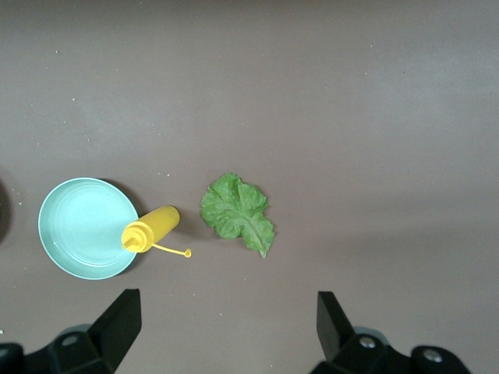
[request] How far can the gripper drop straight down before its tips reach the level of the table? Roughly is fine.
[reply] 16 inches.
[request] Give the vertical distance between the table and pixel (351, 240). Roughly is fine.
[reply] 0 inches.
